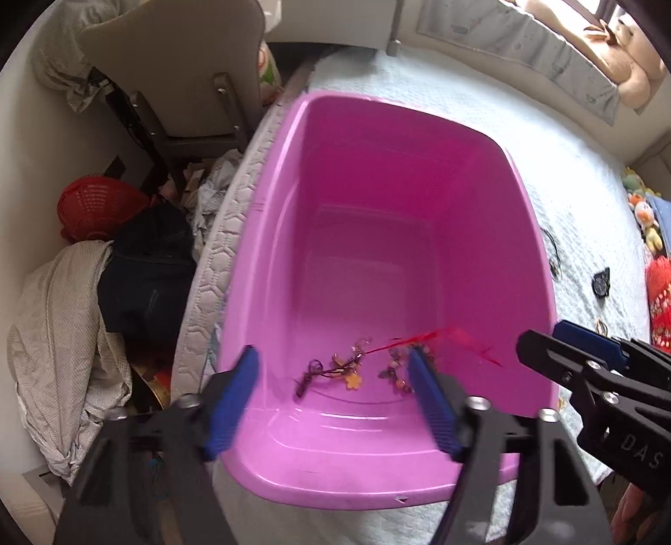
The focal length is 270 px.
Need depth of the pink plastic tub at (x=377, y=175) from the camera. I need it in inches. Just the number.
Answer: 13.1
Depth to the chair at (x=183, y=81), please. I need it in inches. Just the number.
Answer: 15.6
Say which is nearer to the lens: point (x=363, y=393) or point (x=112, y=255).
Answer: point (x=363, y=393)
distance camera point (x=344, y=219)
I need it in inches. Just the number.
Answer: 15.2
